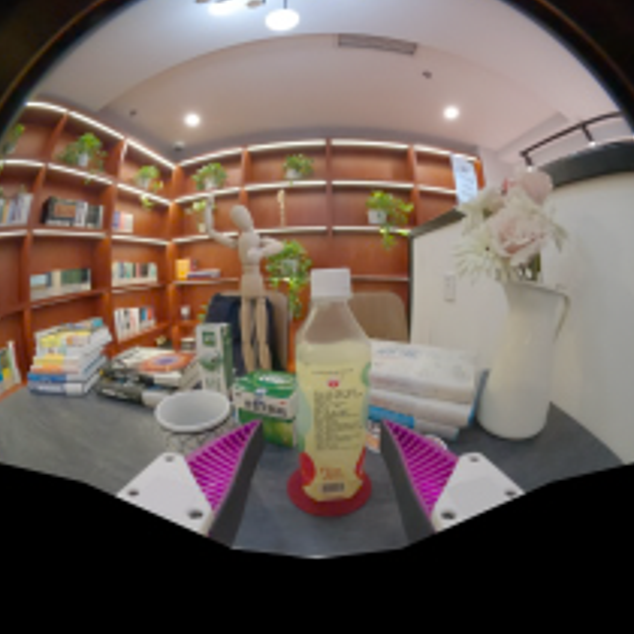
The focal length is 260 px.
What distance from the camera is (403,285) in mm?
2361

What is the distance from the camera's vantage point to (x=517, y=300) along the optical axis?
25.8 centimetres

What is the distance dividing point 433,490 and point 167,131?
281.7 centimetres

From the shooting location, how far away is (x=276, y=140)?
2.050 meters

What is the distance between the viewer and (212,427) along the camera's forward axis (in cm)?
20.0

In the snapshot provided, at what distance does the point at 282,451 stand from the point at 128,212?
2570mm

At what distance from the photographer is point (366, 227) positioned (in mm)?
2112

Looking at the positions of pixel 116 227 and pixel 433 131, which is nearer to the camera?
pixel 116 227

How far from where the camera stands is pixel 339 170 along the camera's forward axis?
2224 mm

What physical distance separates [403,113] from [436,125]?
0.361 metres

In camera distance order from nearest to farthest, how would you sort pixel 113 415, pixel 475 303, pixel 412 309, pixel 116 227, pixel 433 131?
pixel 113 415 < pixel 475 303 < pixel 412 309 < pixel 116 227 < pixel 433 131

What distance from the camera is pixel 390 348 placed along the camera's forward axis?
1.488 ft

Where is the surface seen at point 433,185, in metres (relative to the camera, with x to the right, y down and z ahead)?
(1.139, -1.293, 2.177)

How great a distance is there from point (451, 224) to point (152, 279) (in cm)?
253.0

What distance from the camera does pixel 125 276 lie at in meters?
1.803

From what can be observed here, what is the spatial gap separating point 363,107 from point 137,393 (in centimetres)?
239.6

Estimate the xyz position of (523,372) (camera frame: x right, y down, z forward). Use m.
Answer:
(0.259, 0.070, 0.248)

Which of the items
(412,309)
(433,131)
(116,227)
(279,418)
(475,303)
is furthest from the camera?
(433,131)

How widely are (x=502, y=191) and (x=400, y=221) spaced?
6.596 ft

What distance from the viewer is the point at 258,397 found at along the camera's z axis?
0.993 ft

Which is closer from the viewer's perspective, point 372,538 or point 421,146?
point 372,538

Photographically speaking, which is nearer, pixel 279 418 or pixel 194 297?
pixel 279 418

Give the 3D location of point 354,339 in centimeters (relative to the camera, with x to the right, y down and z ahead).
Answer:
(2.4, 1.4, 16.7)
